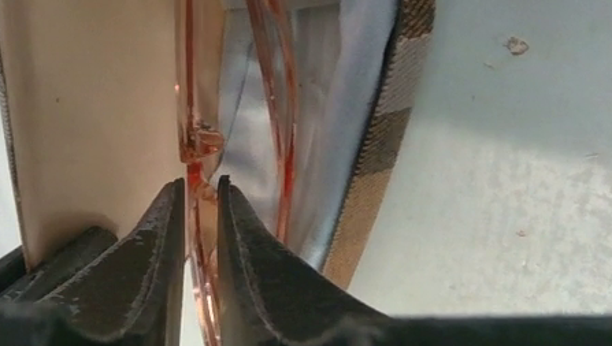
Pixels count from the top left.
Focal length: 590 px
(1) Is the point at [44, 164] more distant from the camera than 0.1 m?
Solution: Yes
